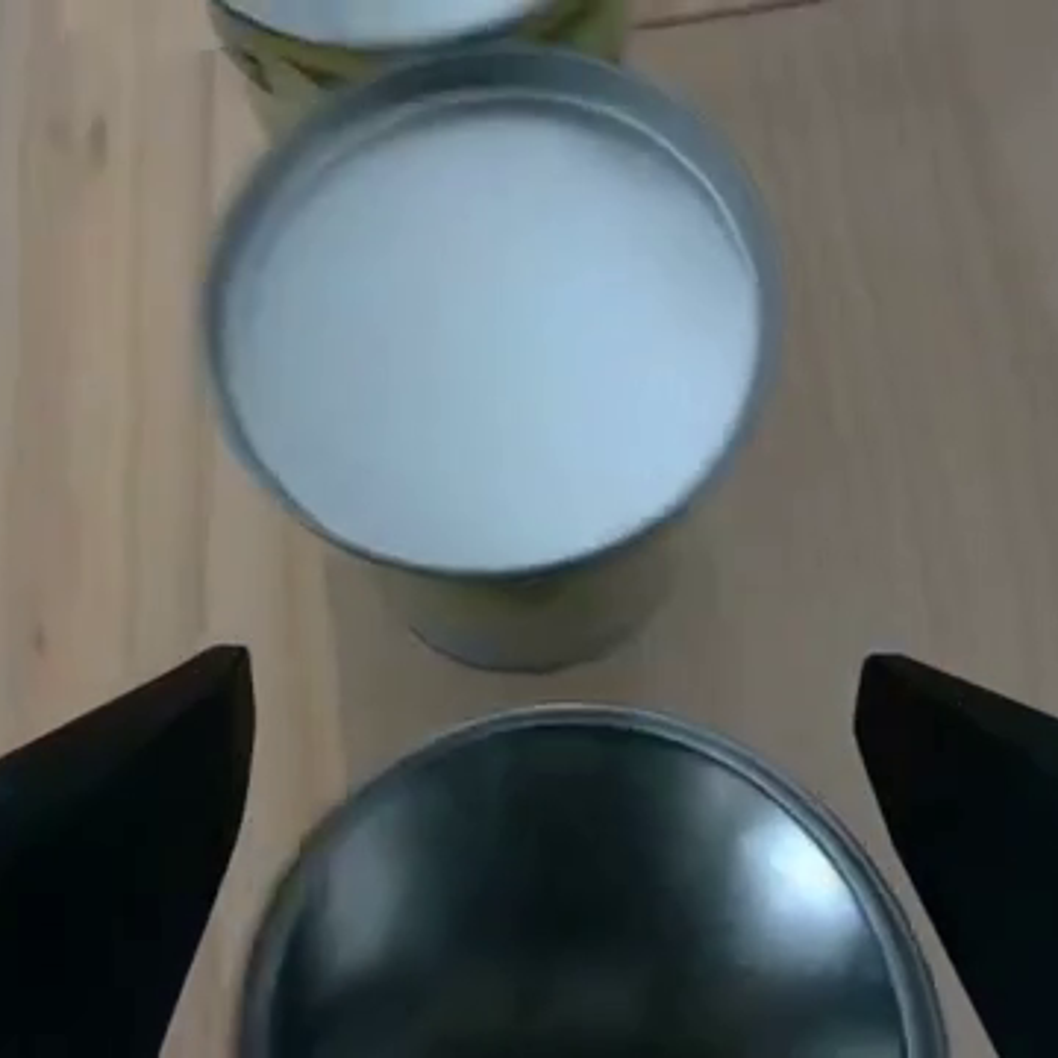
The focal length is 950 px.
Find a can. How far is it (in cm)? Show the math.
Position in the image: (492, 312)
Opposite edges: (316, 531), (707, 127)
Size in pixels = sqrt((707 - 316)^2 + (531 - 127)^2) = 562 px
Actual size: about 6.6 cm
Depth = focal length * actual size / size in pixels = 950 * 6.6 / 562 = 11.2 cm
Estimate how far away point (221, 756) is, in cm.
9.3
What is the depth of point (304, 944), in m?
0.096
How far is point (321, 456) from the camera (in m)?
0.110
